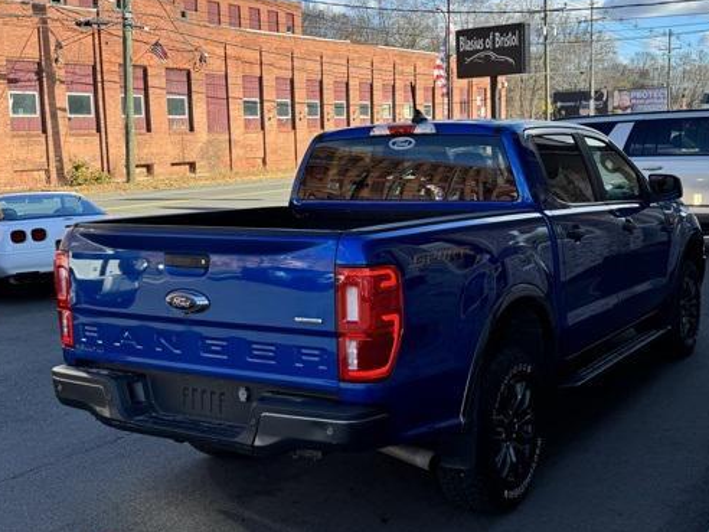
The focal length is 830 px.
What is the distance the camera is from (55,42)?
33169mm

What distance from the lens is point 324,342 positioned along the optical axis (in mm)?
3248

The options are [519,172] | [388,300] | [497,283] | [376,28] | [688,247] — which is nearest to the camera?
[388,300]

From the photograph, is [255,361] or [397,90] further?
[397,90]

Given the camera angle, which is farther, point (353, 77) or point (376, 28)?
point (376, 28)

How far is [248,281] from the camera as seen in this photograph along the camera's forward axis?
3.39 m

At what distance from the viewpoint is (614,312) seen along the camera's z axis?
206 inches

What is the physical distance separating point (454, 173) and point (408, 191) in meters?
0.33

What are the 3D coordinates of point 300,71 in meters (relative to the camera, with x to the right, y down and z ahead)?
(-2.98, -10.77, 46.05)

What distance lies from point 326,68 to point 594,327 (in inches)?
1755

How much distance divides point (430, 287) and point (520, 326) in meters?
0.92

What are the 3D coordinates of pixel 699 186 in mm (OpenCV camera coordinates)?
(4991, -1145, 11788)

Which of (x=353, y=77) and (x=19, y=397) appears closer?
(x=19, y=397)

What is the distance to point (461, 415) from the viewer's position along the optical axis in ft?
11.7

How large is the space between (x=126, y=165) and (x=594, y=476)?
3243 cm

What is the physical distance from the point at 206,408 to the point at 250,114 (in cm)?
4143

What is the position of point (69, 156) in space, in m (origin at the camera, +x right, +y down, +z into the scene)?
(-11.51, -4.45, 34.25)

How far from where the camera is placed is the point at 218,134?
41699 millimetres

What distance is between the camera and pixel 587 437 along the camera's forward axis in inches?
197

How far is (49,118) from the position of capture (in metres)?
33.6

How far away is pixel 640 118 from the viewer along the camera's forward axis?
12.3 m

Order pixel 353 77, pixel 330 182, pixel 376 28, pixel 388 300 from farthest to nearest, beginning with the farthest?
pixel 376 28 → pixel 353 77 → pixel 330 182 → pixel 388 300

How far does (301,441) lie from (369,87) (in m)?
49.4
